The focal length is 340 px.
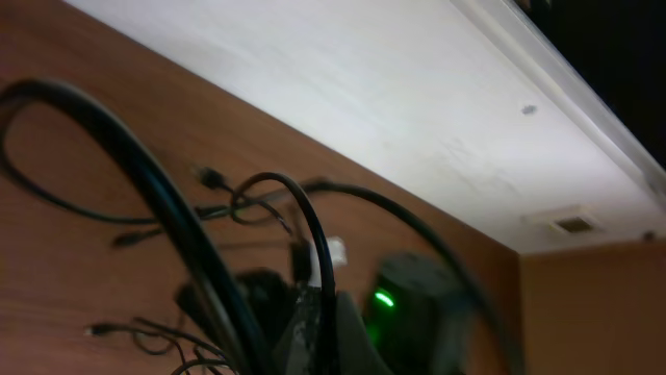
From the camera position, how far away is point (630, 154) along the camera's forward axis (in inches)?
22.96

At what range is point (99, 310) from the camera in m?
0.413

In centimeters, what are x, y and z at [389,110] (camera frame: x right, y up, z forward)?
(9.5, 13.2, 57.9)

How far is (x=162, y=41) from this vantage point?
20.90 inches

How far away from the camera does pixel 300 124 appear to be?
2.156ft

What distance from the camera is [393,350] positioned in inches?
9.36

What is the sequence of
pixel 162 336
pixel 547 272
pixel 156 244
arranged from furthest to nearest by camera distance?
pixel 547 272 > pixel 156 244 > pixel 162 336

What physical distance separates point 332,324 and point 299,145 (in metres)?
0.605

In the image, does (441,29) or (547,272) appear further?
(547,272)

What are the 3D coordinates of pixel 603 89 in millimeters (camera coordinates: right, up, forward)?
(490, 180, 608)

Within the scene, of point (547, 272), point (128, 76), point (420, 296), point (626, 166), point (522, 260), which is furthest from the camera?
point (522, 260)

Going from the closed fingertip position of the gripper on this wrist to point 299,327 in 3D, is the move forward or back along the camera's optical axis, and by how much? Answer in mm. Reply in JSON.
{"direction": "back", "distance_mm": 24}

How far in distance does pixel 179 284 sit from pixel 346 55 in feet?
1.330

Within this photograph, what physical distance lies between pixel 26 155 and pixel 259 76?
0.331 m

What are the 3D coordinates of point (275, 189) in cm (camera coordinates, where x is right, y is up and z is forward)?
(-10.5, -0.2, 60.5)

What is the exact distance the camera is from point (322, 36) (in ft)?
1.551

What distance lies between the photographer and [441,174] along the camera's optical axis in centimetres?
71.8

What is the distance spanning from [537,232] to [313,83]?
70.8cm

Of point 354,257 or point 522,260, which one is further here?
point 522,260

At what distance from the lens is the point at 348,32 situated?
46.0cm

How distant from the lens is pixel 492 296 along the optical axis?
88.5 cm

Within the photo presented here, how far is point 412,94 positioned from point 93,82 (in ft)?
1.561

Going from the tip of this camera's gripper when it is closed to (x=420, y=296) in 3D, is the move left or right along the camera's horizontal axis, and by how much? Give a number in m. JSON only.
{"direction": "right", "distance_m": 0.058}

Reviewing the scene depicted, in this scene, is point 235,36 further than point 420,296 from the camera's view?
Yes

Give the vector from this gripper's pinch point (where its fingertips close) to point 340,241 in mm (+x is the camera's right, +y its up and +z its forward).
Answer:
(14, -69, 560)

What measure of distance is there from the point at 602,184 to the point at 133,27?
873 mm

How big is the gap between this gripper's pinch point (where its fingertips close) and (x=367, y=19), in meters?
0.426
